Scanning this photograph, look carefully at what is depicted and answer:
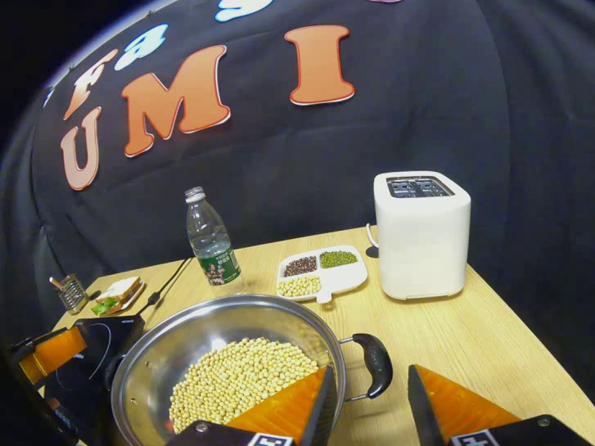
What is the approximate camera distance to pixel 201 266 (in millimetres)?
391

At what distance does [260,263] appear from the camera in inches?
22.06

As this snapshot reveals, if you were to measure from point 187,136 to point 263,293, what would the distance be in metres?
0.530

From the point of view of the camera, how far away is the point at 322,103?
62.4cm

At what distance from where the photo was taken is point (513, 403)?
120 millimetres

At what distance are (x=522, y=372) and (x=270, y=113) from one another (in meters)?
0.763

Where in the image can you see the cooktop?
(88,366)

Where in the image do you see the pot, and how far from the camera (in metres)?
[194, 333], 0.292 metres

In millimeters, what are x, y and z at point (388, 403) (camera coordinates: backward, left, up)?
(-181, -75, -194)

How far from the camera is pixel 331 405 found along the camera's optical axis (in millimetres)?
102

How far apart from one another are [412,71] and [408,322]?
0.706 m

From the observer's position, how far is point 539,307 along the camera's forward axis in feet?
1.518

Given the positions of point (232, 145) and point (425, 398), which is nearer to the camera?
point (425, 398)

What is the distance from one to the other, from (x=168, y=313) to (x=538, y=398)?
0.595 meters

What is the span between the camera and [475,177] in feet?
2.042

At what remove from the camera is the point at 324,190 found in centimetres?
70.4

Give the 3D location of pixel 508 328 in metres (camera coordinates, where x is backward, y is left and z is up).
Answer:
(-0.212, -0.246, -0.140)

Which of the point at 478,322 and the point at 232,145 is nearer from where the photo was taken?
the point at 478,322

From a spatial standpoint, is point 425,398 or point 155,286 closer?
point 425,398
